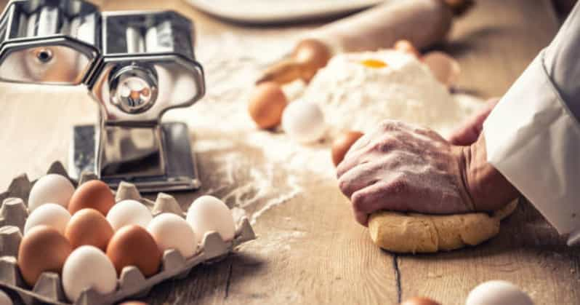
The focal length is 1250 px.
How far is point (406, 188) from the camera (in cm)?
118.5
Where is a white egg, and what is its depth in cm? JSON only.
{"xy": [88, 272], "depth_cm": 104.7}
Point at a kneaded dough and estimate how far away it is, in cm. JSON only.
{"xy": [434, 230], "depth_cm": 117.2}
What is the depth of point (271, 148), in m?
1.447
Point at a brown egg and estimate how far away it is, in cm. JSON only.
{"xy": [42, 252], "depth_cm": 106.1}
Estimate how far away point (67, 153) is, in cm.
137.8
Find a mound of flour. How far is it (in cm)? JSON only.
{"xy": [384, 93], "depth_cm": 146.9}
